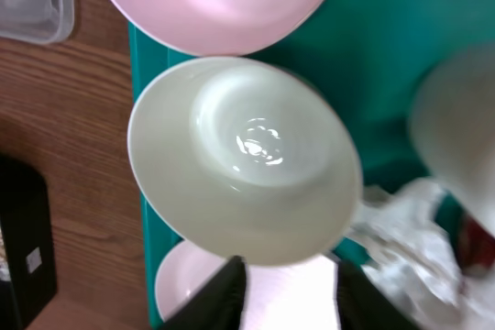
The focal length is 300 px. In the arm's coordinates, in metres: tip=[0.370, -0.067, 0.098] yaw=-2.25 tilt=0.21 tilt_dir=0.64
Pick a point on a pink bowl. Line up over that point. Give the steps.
Pink bowl: at (204, 27)
Going straight down, the gripper lands at: (322, 164)
Gap right in the picture ≈ -0.064 m
Gap up in the picture ≈ 0.073 m
Picture right, in the arm's axes = (cos(yaw), sin(yaw)) = (cos(-2.25), sin(-2.25)) = (-0.628, -0.778)
Picture up, in the arm's axes = (-sin(yaw), cos(yaw)) = (0.778, -0.628)
Move = gap right × picture right + gap up × picture up = -0.064 × (-0.628, -0.778) + 0.073 × (0.778, -0.628) = (0.097, 0.004) m
Goal = tip + move = (0.370, -0.067) + (0.097, 0.004) = (0.467, -0.063) m
Distance to move = √(0.097² + 0.004²) = 0.097 m
Already lined up (within 0.02 m)? 0.097 ≥ 0.02, so no
